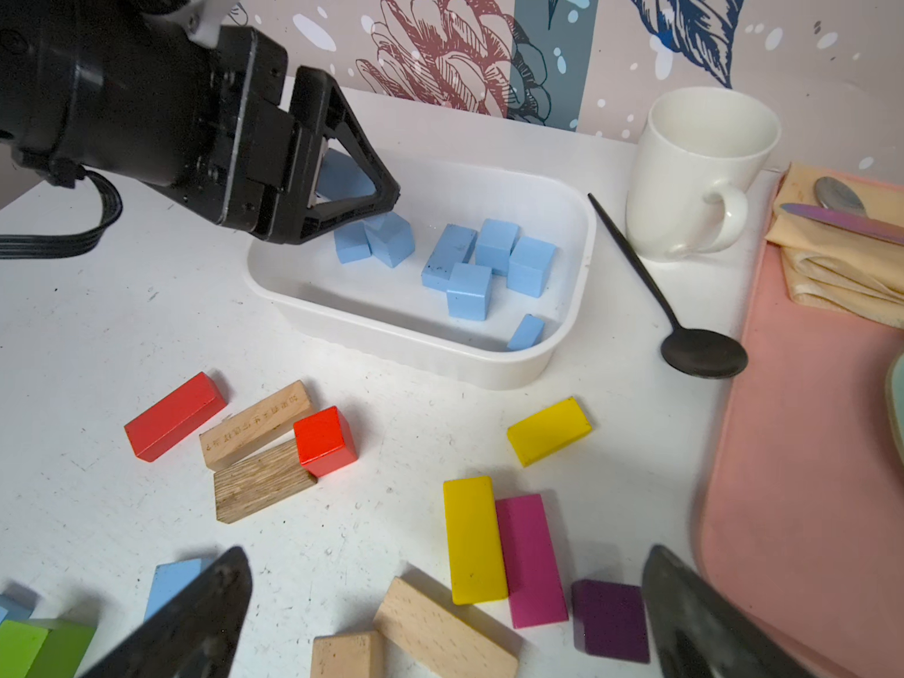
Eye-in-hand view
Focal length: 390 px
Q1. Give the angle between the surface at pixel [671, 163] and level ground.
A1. 85 deg.

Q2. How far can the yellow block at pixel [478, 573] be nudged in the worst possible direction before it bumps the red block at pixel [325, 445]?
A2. 6 centimeters.

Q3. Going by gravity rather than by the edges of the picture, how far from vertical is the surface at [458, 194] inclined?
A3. 6 deg.

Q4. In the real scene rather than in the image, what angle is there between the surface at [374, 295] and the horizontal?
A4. 1 deg.

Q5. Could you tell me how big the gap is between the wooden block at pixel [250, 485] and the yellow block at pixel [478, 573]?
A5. 9 centimeters.

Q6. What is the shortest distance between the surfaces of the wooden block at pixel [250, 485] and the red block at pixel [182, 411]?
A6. 5 centimeters.

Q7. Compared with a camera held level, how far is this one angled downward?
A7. 56 deg.

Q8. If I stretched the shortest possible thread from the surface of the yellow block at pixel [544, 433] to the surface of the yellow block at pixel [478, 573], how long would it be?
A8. 3 centimeters.

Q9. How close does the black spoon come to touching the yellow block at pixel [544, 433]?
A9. 7 centimeters.

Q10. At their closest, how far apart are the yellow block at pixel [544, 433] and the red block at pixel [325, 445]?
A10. 10 centimeters.

